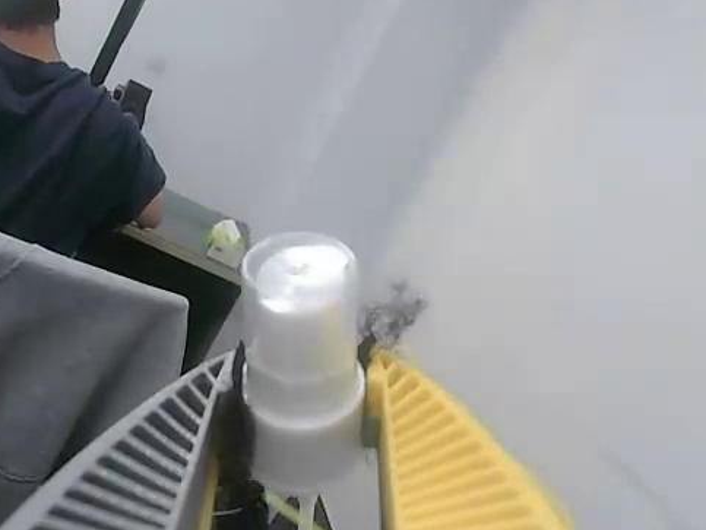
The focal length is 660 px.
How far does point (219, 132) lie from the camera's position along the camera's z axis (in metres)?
2.397

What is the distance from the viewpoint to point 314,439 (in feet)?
0.403

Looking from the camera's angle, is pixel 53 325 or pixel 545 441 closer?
pixel 53 325

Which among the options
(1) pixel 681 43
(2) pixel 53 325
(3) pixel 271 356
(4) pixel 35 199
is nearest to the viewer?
(3) pixel 271 356

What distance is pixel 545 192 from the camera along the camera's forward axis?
1.372 metres

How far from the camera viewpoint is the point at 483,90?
1.848m

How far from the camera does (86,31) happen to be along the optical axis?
2.235m

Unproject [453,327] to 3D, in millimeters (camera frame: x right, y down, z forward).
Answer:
(220, 135, 1459)

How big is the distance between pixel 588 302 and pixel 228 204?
1597mm

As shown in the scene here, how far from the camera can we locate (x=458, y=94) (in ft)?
6.471

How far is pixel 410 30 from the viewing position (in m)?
2.243

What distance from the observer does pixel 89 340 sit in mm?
716

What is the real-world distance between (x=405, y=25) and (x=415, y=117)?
37.0cm

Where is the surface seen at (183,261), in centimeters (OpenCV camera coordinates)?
(-48.9, -1.0, 188.6)

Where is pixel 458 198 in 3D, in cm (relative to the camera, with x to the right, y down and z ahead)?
(26.9, -17.1, 170.1)

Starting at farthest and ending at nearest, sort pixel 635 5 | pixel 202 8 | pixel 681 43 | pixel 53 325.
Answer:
pixel 202 8 > pixel 635 5 > pixel 681 43 > pixel 53 325

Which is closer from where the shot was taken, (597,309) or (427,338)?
(597,309)

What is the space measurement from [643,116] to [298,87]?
1450 mm

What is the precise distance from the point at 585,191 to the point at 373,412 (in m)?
1.224

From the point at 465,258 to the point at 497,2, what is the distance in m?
0.924

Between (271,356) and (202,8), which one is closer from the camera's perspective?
(271,356)

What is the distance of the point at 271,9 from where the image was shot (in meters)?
2.326

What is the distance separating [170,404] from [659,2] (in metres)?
1.474
